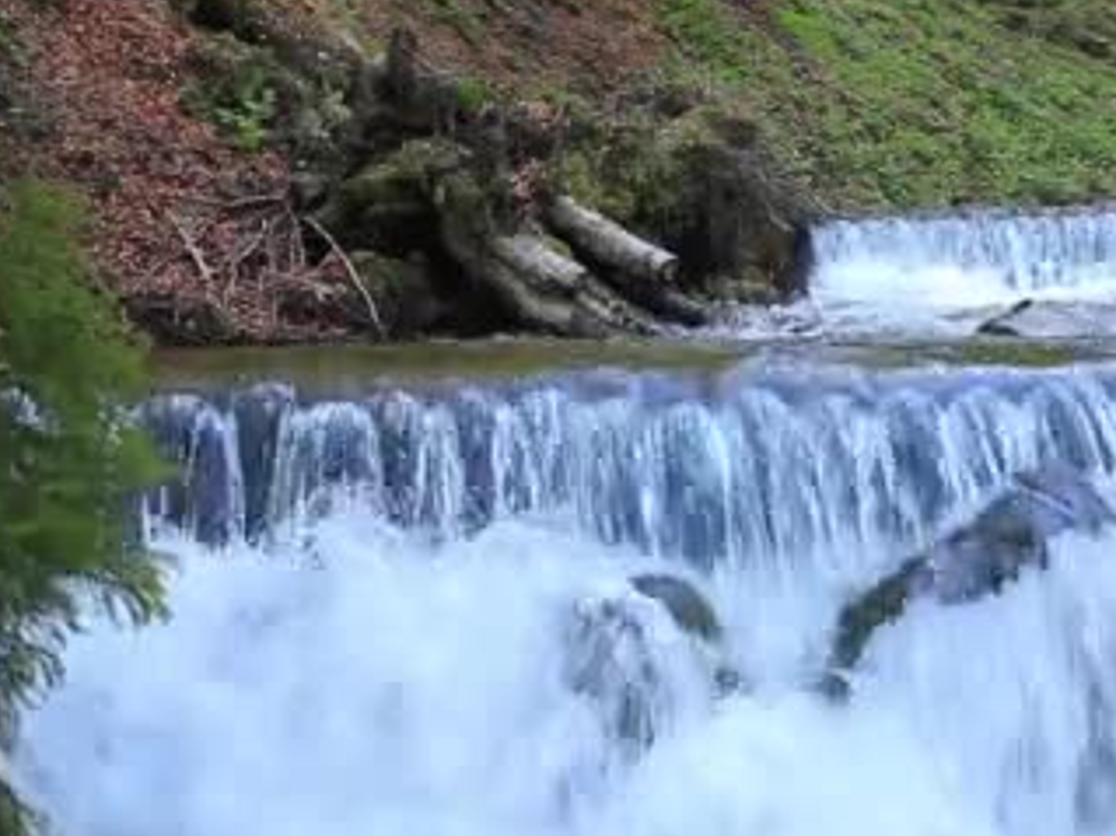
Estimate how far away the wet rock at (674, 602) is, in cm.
672.1
